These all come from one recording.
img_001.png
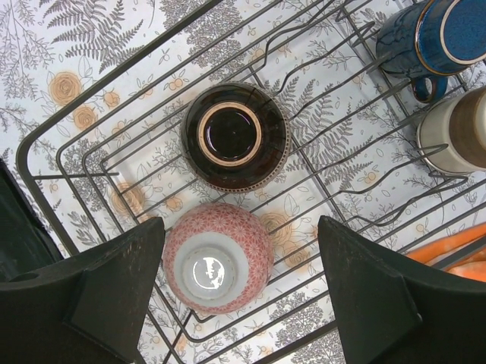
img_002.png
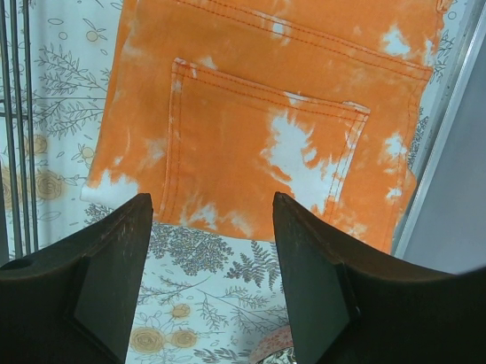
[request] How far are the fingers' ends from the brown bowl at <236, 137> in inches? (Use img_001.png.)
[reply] About 4.6 inches.
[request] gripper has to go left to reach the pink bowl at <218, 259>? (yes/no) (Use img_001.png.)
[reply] Yes.
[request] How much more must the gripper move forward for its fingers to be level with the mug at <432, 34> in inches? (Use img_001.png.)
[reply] Approx. 5.8 inches.
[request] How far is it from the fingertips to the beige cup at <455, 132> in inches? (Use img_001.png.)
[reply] That's about 8.2 inches.
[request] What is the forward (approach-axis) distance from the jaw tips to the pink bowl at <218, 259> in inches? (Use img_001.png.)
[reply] The pink bowl at <218, 259>: 1.4 inches.
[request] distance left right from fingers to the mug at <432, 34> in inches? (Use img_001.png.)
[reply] Roughly 5.6 inches right for the mug at <432, 34>.
